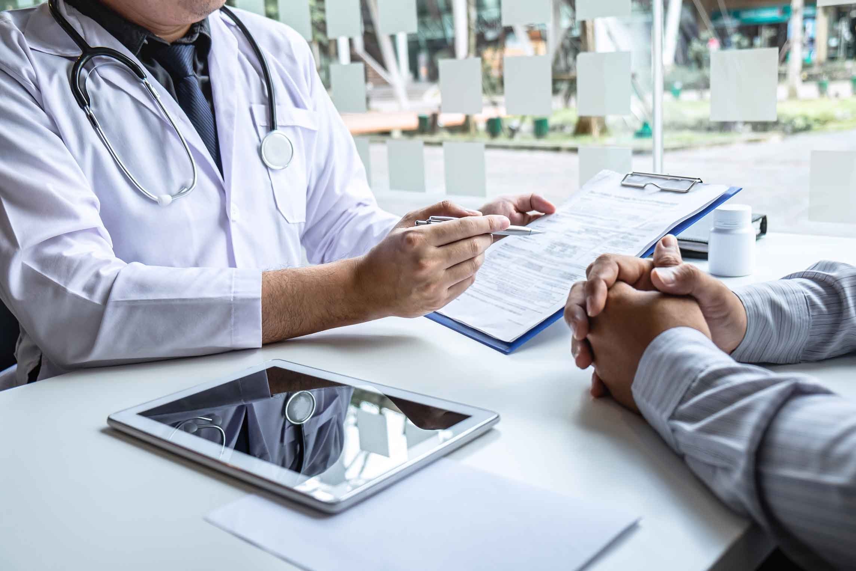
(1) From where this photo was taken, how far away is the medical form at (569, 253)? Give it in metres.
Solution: Roughly 1.03 m
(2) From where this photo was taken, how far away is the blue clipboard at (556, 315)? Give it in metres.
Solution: Roughly 0.95 m
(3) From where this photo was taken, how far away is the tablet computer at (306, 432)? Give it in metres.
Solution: Roughly 0.78 m
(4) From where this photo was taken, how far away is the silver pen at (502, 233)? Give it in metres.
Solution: Roughly 0.98 m
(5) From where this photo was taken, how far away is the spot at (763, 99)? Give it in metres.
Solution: Roughly 1.28 m
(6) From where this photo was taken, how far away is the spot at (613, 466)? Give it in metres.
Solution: Roughly 0.74 m
